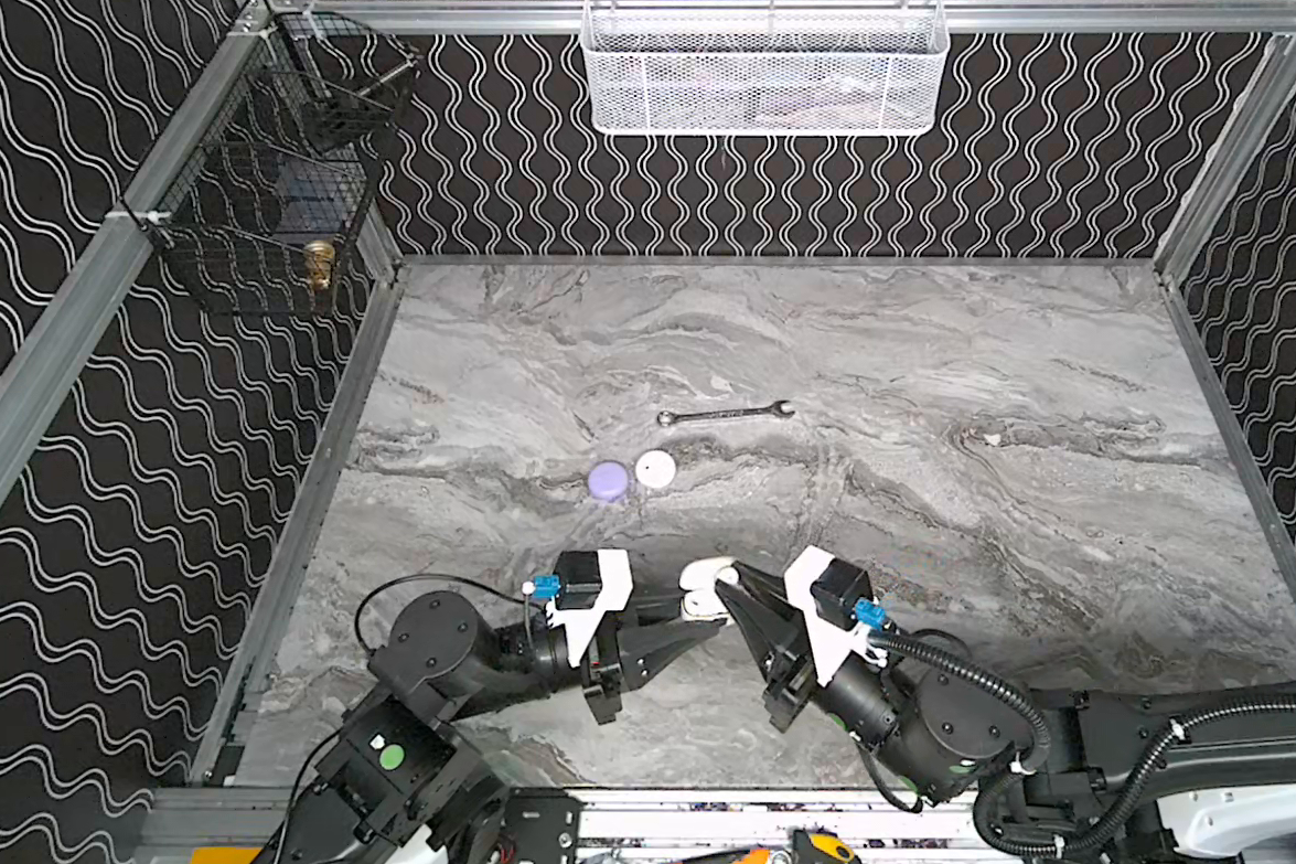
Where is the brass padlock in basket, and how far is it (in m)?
(319, 254), 0.833 m
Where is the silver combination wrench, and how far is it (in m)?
(781, 408), 1.063 m
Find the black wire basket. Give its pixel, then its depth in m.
(266, 208), 0.949 m
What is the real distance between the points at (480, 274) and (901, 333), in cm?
61.8
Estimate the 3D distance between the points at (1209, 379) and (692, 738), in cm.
86.3
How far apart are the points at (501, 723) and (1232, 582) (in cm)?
80.7
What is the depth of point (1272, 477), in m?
1.039
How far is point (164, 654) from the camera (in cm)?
80.3
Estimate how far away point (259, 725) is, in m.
0.833
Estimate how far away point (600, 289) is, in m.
1.194
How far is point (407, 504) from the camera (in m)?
0.983
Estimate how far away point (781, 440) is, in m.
1.039
